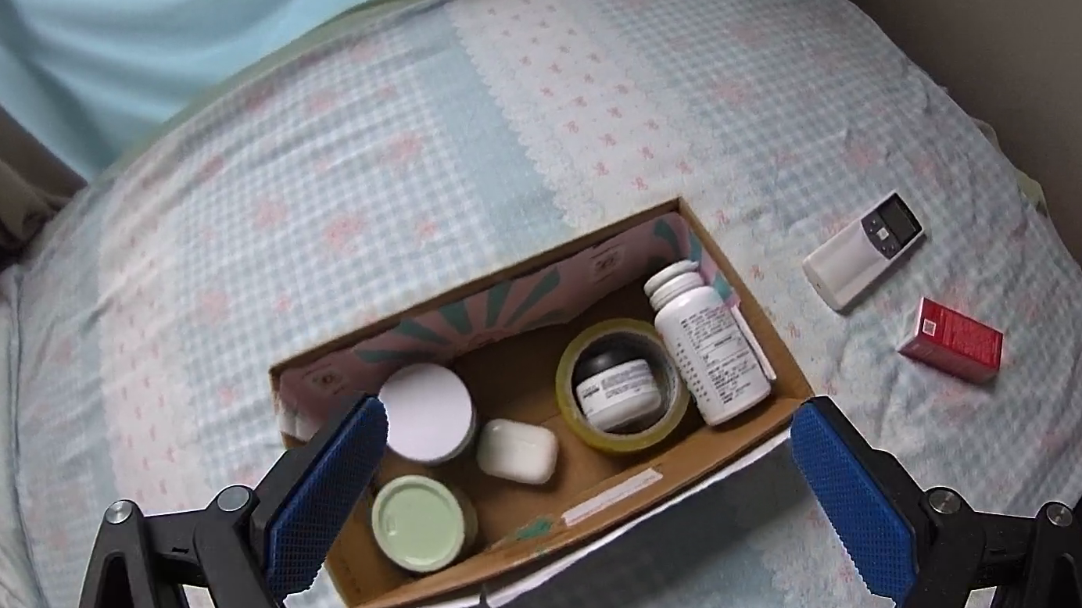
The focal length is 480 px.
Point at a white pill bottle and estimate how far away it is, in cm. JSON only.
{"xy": [708, 354], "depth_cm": 30.6}
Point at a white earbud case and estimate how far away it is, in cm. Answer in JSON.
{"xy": [517, 452], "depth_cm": 34.3}
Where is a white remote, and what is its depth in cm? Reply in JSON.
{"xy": [865, 250], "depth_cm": 41.8}
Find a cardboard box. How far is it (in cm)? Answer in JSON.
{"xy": [739, 299], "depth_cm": 31.4}
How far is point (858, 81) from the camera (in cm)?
53.7
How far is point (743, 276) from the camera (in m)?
0.422
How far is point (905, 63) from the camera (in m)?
0.552
